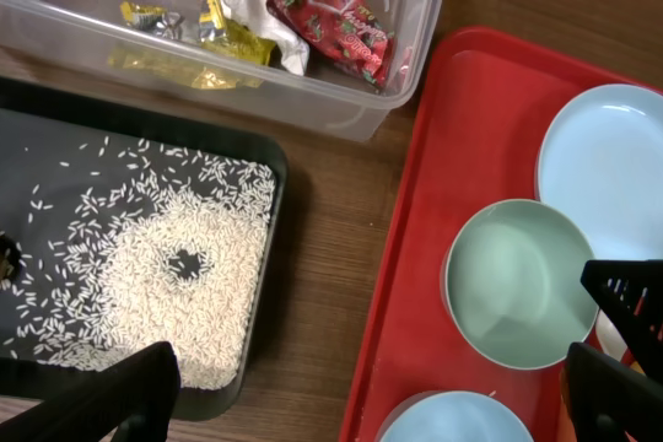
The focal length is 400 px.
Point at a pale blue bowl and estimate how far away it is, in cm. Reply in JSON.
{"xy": [453, 416], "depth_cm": 29.7}
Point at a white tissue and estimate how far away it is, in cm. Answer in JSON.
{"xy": [259, 22], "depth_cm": 28.3}
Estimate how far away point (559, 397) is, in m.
0.321
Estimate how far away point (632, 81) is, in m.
0.362
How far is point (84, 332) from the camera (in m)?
0.267
